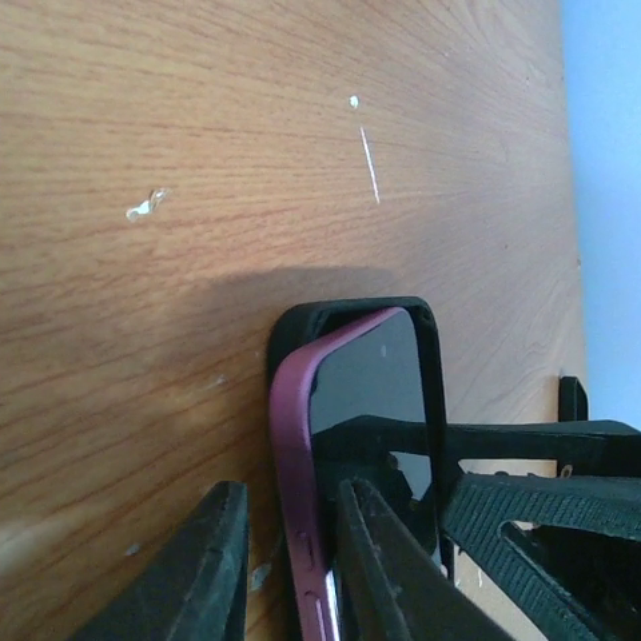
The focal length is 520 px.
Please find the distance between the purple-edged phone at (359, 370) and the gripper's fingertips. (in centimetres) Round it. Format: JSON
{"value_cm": 3}
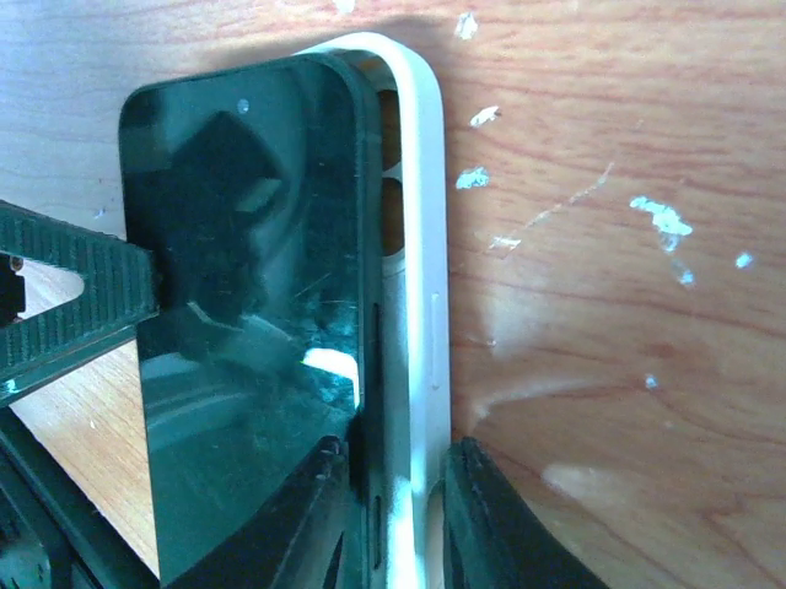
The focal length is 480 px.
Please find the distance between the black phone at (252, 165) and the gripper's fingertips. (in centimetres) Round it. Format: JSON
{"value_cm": 7}
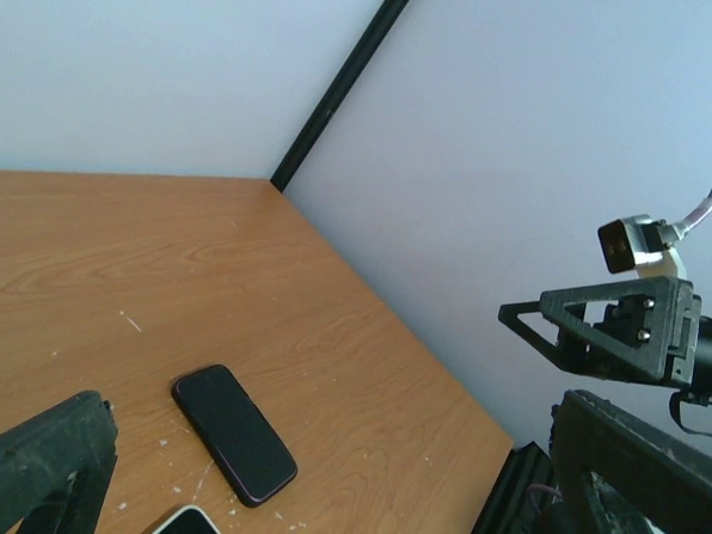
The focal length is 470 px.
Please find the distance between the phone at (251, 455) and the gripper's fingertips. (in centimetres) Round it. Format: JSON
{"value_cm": 42}
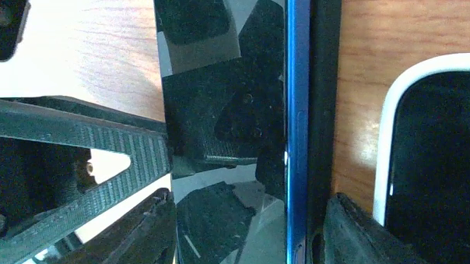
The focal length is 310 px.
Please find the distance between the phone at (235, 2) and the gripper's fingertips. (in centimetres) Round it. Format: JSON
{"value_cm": 6}
